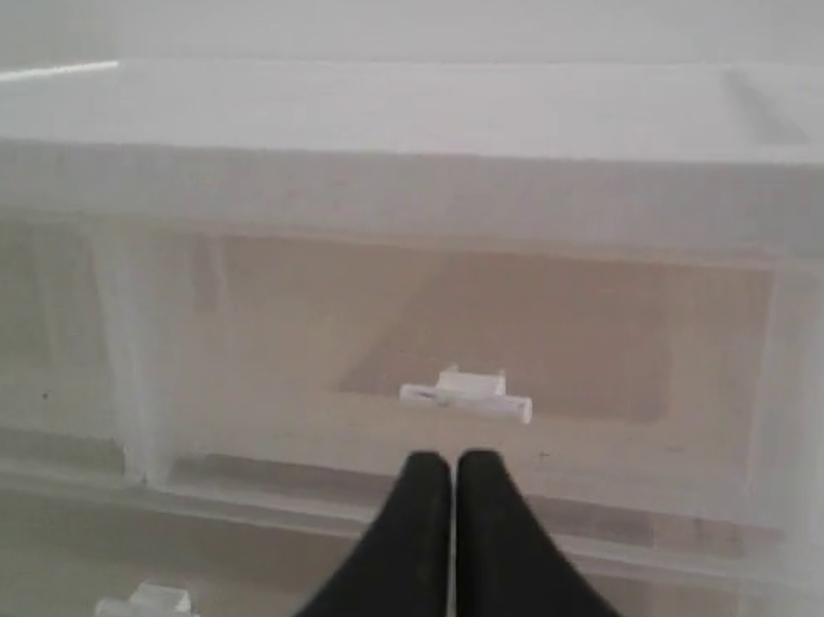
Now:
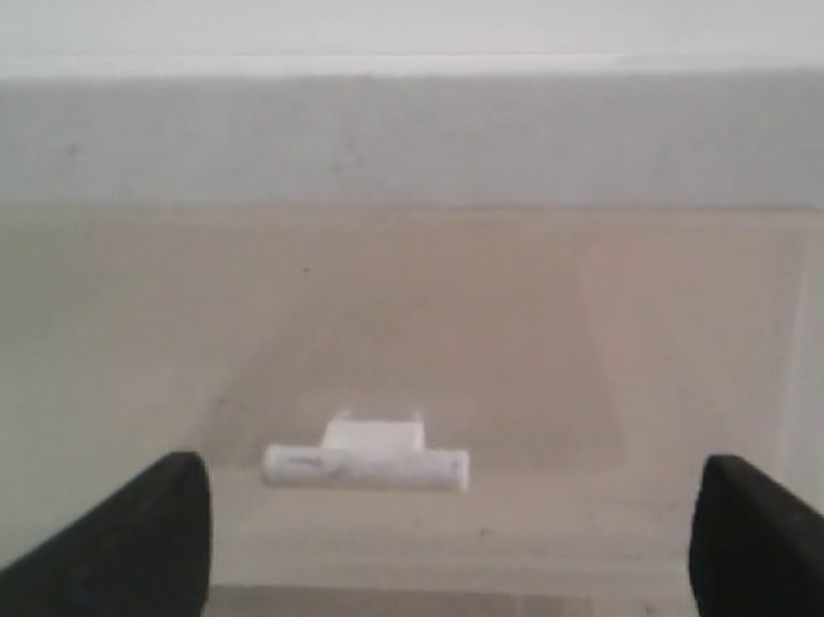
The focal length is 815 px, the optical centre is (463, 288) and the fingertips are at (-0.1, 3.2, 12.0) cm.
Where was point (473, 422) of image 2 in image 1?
[542, 379]
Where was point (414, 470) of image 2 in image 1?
[495, 407]
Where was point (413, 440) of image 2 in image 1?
[496, 388]
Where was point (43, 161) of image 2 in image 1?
[275, 199]
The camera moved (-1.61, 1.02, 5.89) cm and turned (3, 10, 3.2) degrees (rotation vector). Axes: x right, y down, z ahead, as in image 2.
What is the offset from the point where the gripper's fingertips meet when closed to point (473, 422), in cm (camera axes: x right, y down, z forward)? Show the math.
In image 1: (542, 379)
Lens distortion: small
With the camera's turn undone = (542, 379) rotated by (-3, -10, -3.2) degrees = (406, 422)
Disparity in x = 406 − 473 = -67 px
Pixels from centre = 406 − 463 = -57 px
Depth = (focal length × move right − pixels from centre × move ahead) ÷ disparity = (815 × (-1.61) − (-57) × 5.89) ÷ (-67) = (-1312.15 − (-335.73)) ÷ (-67) = -976.42 ÷ (-67) = 14.6 cm
Right of the camera = (x − centre x) × depth ÷ focal length = (473 − 463) × 14.6 ÷ 815 = 0.2 cm
Down from the camera = (y − centre y) × depth ÷ focal length = (422 − 288) × 14.6 ÷ 815 = 2.4 cm
Offset = (right, down, depth) − fingertips = (0.2, 2.4, 14.6) − (-0.1, 3.2, 12.0) = (0.3, -0.8, 2.6) cm
Between the fingers? no
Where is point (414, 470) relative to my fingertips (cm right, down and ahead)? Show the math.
In image 1: (495, 407)
Lens distortion: small
With the camera's turn undone = (495, 407) rotated by (-3, -10, -3.2) degrees = (360, 454)
Disparity in x = 360 − 414 = -54 px
Pixels from centre = 360 − 463 = -103 px
Depth = (focal length × move right − pixels from centre × move ahead) ÷ disparity = (815 × (-1.61) − (-103) × 5.89) ÷ (-54) = (-1312.15 − (-606.67)) ÷ (-54) = -705.48 ÷ (-54) = 13.1 cm
Right of the camera = (x − centre x) × depth ÷ focal length = (414 − 463) × 13.1 ÷ 815 = -0.8 cm
Down from the camera = (y − centre y) × depth ÷ focal length = (470 − 288) × 13.1 ÷ 815 = 2.9 cm
Offset = (right, down, depth) − fingertips = (-0.8, 2.9, 13.1) − (-0.1, 3.2, 12.0) = (-0.7, -0.3, 1.1) cm
Between the fingers? maybe
